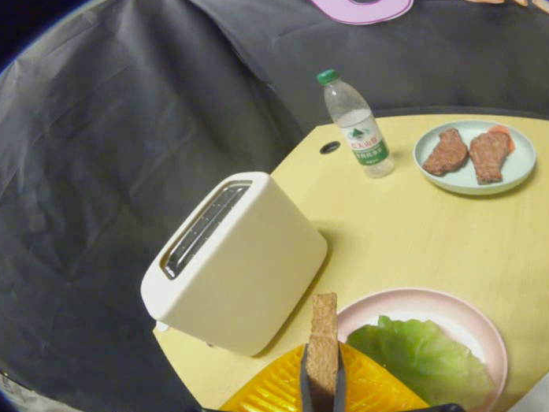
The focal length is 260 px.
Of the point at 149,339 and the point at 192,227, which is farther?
the point at 149,339

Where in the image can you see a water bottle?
(357,124)

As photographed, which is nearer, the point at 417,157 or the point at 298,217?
the point at 298,217

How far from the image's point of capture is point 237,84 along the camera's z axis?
804 millimetres

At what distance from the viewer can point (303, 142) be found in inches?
30.19

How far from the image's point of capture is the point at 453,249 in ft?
0.807

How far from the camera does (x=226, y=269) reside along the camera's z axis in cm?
25.4

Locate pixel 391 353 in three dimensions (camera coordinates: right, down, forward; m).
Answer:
(0.102, 0.153, 0.181)

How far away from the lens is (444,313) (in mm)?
188

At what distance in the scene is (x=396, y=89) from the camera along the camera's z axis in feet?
1.934

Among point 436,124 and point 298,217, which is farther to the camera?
point 436,124

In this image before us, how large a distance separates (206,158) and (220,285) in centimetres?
62.3

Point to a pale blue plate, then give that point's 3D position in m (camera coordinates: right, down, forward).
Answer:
(476, 176), at (0.289, -0.065, 0.295)

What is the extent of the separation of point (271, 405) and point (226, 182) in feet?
0.977

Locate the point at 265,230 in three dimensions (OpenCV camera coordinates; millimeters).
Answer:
(-10, 30, 281)

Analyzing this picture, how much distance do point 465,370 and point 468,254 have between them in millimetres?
156

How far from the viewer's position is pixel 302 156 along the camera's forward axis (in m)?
0.687

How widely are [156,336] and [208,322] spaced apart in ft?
1.070

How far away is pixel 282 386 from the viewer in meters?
0.082
